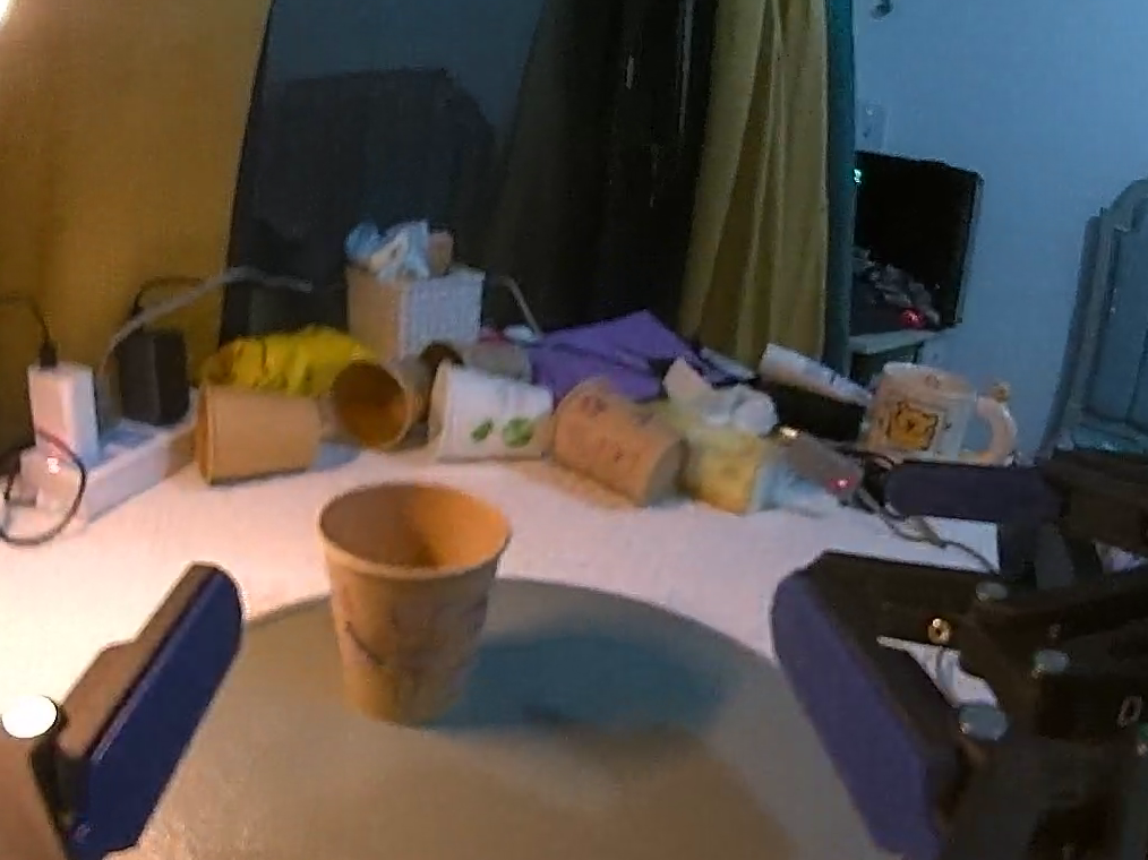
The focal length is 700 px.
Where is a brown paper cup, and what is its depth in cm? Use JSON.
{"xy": [250, 433], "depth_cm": 43.6}
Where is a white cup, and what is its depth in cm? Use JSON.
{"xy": [923, 407], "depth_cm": 51.6}
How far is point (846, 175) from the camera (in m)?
1.13
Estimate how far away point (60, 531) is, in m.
0.35
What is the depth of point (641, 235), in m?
1.20
